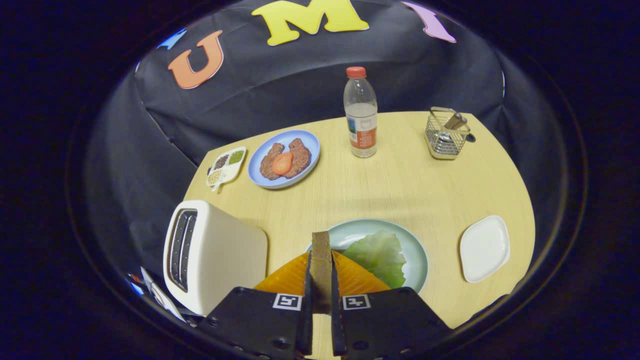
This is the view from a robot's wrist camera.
### distance camera the pale green plate located at (x=417, y=250)
0.21 m

### camera distance: the spot at (x=303, y=95) less than the cream toaster located at (x=215, y=255)? (yes/no)
No

### Compared with the light green lettuce leaf located at (x=382, y=257), is the blue plate located at (x=307, y=142) closer to the camera? (yes/no)
No

### Between the spot at (x=421, y=185) and the red tomato slice located at (x=282, y=163), which is further from where the shot was taken?
The red tomato slice located at (x=282, y=163)

### I need the depth offset of the spot at (x=348, y=152) relative to the spot at (x=296, y=295), please.
0.34 m

